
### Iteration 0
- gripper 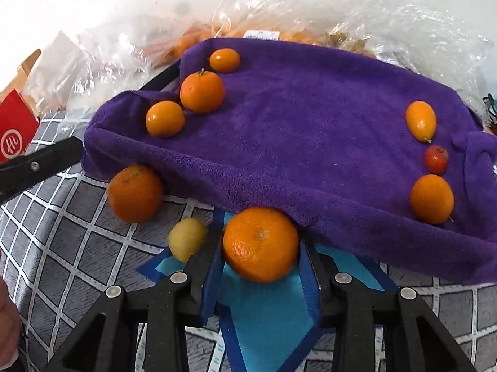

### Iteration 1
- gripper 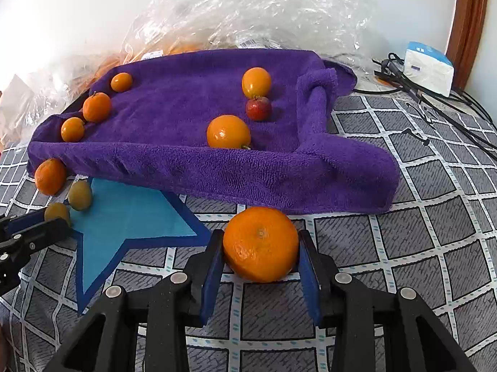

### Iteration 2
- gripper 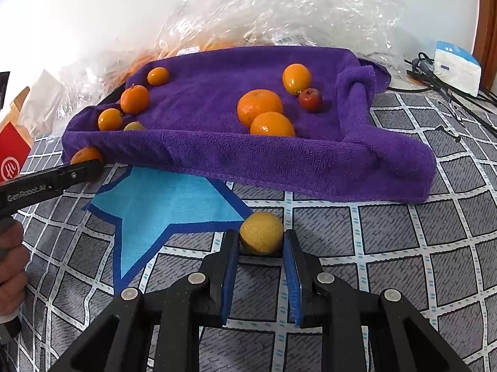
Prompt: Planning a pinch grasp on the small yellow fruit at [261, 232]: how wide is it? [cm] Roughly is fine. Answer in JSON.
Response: {"result_cm": 2}

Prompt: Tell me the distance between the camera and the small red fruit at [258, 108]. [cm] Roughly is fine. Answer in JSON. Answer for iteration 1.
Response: {"result_cm": 18}

